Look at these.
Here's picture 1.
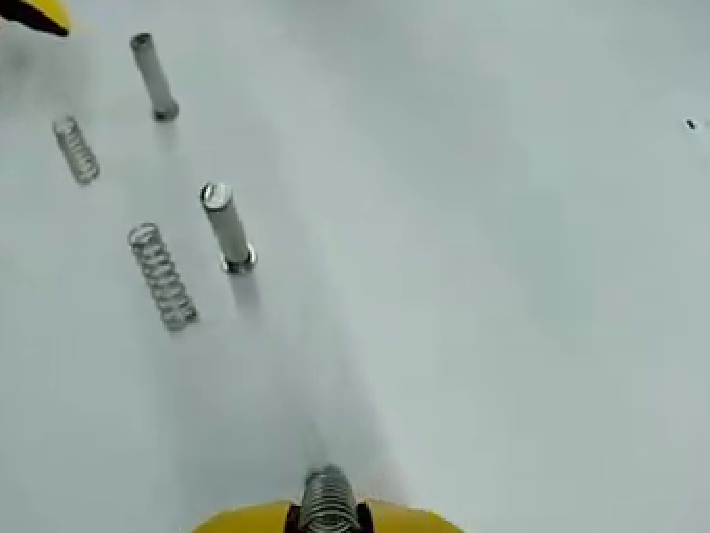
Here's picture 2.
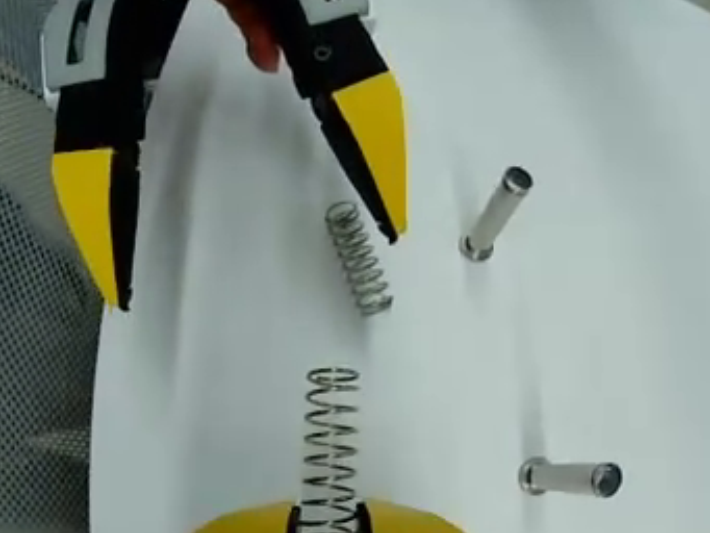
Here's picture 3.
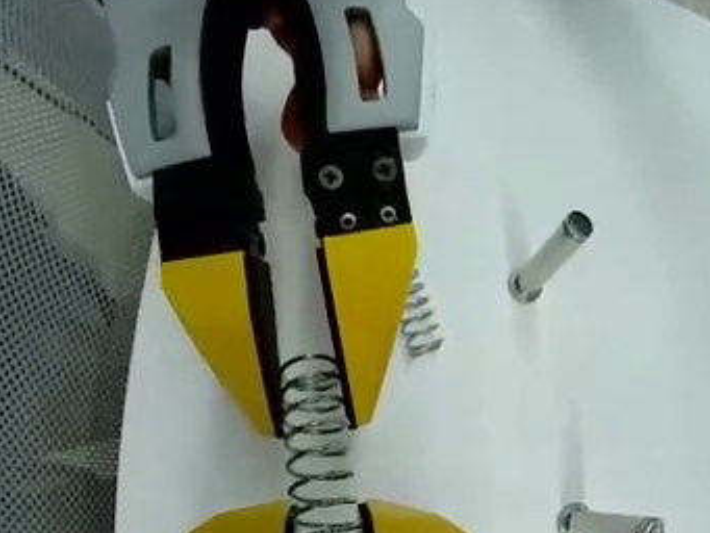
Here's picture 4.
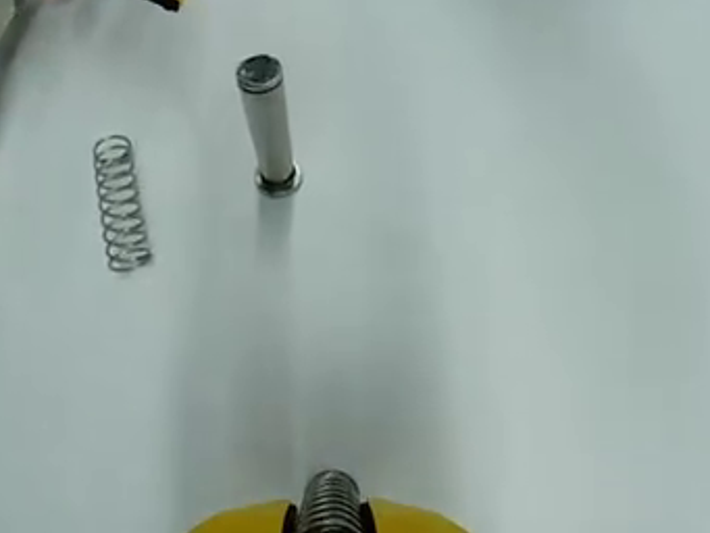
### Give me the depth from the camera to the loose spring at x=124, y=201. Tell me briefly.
Maybe 5.8 in.

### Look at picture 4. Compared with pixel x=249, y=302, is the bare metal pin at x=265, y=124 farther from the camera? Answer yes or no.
No

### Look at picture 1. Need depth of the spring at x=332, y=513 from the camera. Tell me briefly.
The depth is 4.1 in.

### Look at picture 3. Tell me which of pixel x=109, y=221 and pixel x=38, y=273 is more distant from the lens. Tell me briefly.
Pixel x=109, y=221, it's more distant.

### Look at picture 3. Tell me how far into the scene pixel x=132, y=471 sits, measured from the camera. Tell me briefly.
6.1 in, roughly.

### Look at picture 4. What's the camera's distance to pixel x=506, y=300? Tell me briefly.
Somewhere near 5.7 in.

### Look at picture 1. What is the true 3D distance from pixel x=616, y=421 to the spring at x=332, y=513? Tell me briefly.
About 6.3 in, straight-line.

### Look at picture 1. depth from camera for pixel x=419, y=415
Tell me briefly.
I'd estimate 6.9 in.

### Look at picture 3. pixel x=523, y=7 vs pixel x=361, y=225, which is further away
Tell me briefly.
Looks like pixel x=523, y=7.

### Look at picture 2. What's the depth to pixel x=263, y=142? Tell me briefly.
9.0 in, roughly.

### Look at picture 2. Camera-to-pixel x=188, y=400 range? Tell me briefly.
Its depth is about 6.7 in.

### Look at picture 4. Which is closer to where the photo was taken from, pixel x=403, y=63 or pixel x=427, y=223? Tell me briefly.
Pixel x=427, y=223 is nearer.

